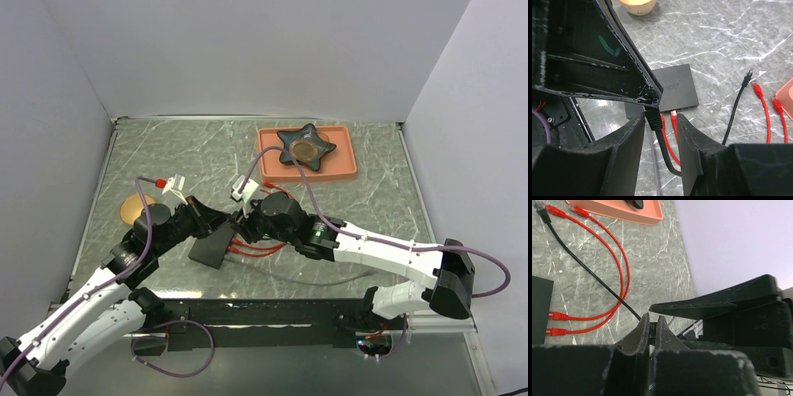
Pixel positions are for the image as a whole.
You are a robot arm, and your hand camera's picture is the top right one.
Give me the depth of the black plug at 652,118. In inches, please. 5.6 inches from the camera.
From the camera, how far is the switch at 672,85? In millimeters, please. I'd say 356 millimeters.
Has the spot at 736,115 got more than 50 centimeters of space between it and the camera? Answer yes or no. No.
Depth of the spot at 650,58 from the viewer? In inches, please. The spot at 650,58 sits about 15.9 inches away.
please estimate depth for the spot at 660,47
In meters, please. Its depth is about 0.411 meters.
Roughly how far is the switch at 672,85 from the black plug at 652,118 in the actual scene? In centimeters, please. Straight line: 22.2 centimeters.
